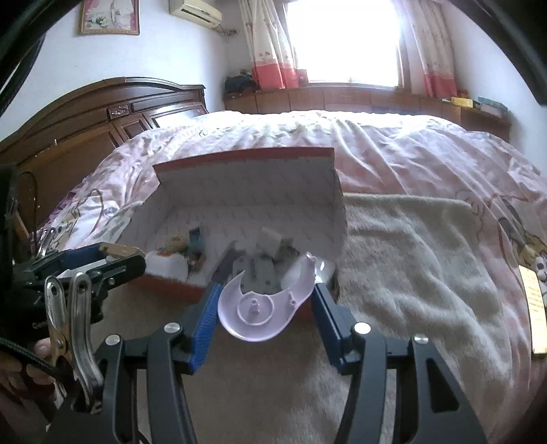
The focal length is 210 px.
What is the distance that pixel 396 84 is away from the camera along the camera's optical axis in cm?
177.7

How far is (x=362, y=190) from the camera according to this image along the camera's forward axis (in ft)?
0.993

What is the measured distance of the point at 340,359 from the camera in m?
0.062

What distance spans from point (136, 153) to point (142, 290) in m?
0.609

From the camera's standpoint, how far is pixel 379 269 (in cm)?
19.6

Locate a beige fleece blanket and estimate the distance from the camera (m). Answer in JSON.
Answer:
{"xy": [410, 260], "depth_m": 0.190}

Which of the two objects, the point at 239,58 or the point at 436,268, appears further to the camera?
the point at 239,58

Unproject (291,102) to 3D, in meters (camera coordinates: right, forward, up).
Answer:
(0.301, 1.976, 1.447)

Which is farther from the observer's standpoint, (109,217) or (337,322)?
(109,217)

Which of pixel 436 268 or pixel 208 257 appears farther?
pixel 208 257

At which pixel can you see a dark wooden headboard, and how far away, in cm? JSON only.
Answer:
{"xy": [103, 120], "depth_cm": 80.9}

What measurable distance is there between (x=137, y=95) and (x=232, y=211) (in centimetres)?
140.5

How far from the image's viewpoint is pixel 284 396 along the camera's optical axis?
130 mm

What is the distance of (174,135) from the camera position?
770 millimetres

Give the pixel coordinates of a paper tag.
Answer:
[535, 307]

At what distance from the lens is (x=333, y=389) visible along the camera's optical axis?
12.5 cm

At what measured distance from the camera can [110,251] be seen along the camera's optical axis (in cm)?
16.2

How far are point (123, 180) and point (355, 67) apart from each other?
111.82 inches

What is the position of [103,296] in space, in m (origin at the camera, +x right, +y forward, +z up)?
(-0.101, 0.098, -0.039)

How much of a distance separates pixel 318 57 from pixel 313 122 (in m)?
2.449
